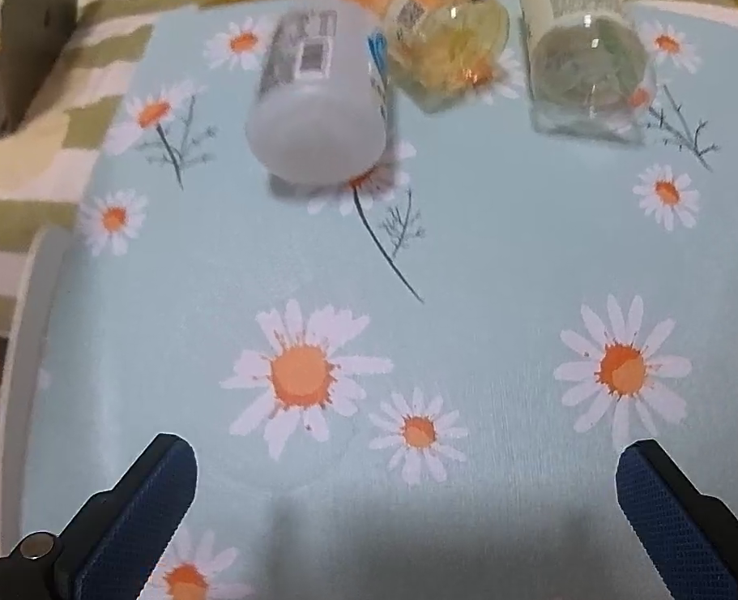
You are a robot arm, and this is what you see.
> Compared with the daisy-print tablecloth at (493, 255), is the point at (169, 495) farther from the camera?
Nope.
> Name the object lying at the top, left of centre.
A white bottle
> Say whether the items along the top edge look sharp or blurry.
Blurry
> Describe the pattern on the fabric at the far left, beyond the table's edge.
Green and cream stripes
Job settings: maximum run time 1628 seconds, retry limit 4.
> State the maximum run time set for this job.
1628 seconds
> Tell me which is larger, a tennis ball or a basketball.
A basketball is larger than a tennis ball.
